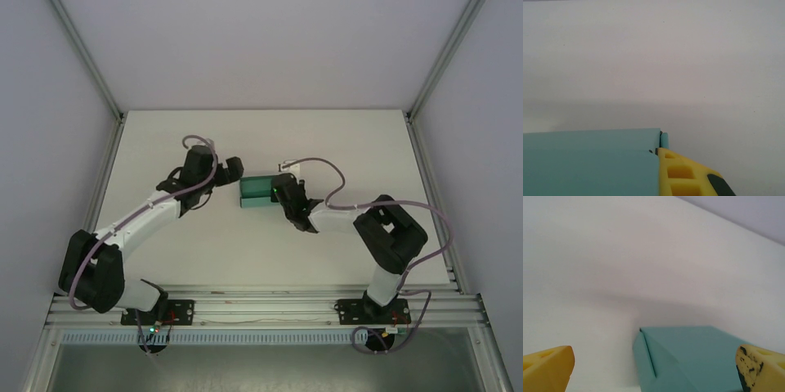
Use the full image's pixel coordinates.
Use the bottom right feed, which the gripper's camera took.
jaw tip to the thin dark slit located at 652,363 distance:
114 mm
